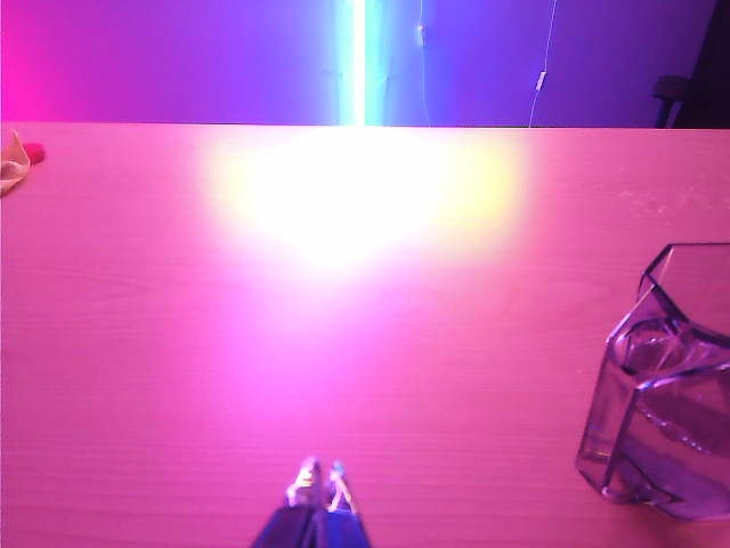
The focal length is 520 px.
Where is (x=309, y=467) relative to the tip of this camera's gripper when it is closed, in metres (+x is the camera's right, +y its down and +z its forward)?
(-0.022, 0.055, 0.158)

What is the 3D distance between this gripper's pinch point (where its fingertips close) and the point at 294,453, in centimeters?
17.5

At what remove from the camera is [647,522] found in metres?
0.230

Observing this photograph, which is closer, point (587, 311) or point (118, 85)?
point (587, 311)

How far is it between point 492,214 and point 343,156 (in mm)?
201

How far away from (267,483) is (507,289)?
217 mm

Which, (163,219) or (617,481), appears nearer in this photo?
(617,481)

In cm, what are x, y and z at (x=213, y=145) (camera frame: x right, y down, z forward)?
(-19.4, -15.6, 62.6)

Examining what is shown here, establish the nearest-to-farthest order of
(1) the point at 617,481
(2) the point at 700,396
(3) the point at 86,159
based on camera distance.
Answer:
1. (2) the point at 700,396
2. (1) the point at 617,481
3. (3) the point at 86,159

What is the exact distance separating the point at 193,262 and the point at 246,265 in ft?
0.141

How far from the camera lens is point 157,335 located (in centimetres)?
33.4

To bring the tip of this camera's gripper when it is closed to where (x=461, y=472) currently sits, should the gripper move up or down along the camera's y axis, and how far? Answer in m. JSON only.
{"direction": "down", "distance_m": 0.057}

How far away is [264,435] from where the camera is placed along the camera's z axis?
269 millimetres

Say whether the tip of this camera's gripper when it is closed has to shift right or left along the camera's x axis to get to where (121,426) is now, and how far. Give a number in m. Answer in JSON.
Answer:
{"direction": "left", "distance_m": 0.124}

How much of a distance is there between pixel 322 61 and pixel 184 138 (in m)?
1.209

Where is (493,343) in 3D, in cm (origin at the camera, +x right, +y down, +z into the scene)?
(7.6, 4.3, 33.0)

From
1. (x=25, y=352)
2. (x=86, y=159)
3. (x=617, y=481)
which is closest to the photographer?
(x=617, y=481)

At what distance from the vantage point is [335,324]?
34.4 centimetres

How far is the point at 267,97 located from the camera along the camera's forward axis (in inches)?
70.38

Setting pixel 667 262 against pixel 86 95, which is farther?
pixel 86 95

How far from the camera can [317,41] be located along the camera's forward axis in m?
1.693

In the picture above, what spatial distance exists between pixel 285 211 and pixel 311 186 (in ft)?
0.196

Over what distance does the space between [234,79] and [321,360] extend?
166.4 cm

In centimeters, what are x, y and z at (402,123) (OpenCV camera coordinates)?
(9.7, -54.0, 184.6)

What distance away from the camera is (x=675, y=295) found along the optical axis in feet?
0.770

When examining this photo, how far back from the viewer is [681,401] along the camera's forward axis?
0.596 feet

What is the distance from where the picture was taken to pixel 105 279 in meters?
0.387
